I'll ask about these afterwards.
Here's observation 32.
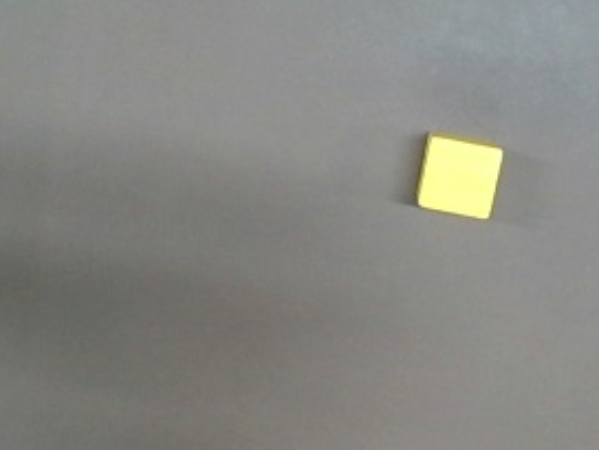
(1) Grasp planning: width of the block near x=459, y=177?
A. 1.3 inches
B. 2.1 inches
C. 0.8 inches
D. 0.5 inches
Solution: B. 2.1 inches
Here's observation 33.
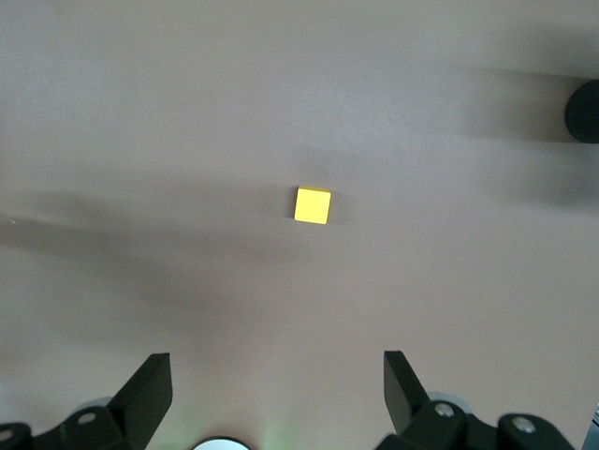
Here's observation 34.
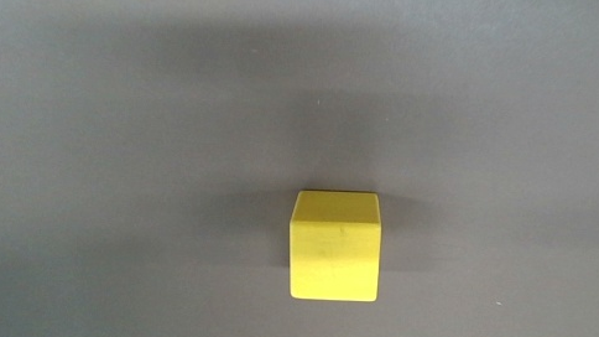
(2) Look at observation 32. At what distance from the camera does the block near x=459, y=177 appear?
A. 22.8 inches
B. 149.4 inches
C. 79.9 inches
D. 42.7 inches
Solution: A. 22.8 inches
